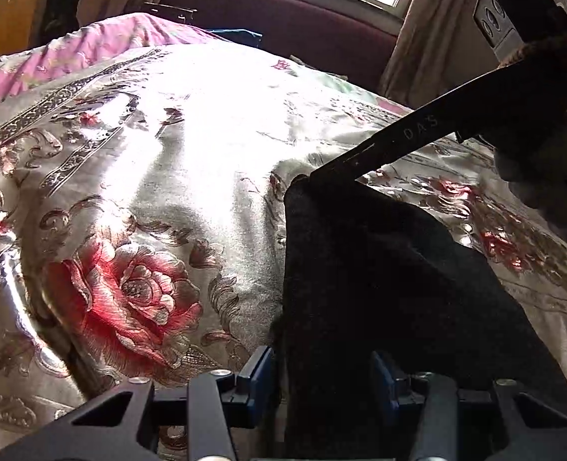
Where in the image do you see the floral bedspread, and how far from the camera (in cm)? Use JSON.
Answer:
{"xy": [133, 281], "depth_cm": 20.5}

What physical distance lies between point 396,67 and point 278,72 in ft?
4.380

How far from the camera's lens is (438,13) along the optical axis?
180.2cm

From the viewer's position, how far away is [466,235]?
419 millimetres

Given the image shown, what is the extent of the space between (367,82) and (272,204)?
199.0 centimetres

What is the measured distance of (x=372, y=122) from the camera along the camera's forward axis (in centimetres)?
76.9

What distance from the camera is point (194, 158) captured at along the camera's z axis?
1.117 ft

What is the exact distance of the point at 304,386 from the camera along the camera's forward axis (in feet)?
0.514

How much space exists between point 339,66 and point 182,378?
2.125 meters

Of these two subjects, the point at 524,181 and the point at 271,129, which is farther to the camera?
the point at 271,129

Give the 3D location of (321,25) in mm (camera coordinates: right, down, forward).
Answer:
(184, -1179, 1907)

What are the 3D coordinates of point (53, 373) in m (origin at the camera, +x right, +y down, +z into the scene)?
(-0.113, 0.064, 0.146)

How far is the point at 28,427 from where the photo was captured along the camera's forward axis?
119mm

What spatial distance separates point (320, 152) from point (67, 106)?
0.325m

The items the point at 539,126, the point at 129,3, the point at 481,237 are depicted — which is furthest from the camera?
the point at 129,3

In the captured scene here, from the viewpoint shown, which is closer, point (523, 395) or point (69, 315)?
point (523, 395)

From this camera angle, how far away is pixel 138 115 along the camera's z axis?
38.9 cm

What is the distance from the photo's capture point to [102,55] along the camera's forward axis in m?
0.637
